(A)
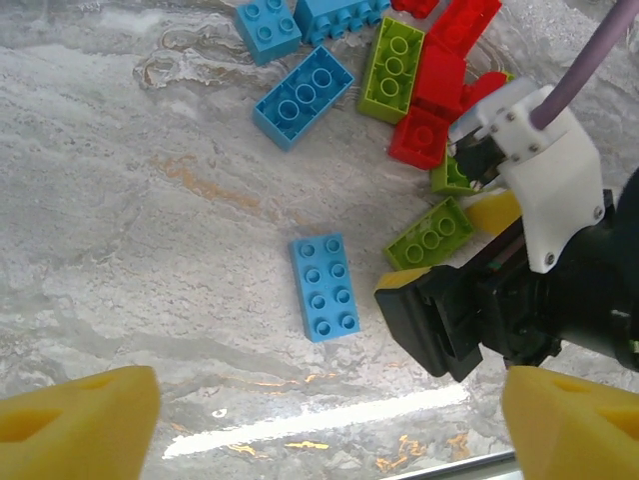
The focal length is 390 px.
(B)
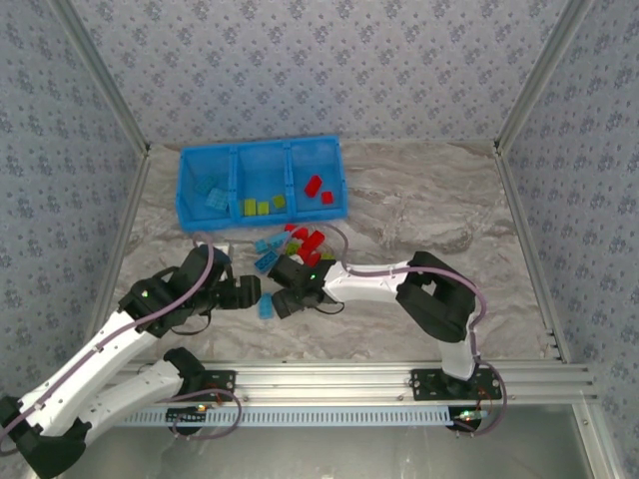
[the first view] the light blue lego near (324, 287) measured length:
6.3 cm
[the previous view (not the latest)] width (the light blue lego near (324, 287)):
3.5 cm
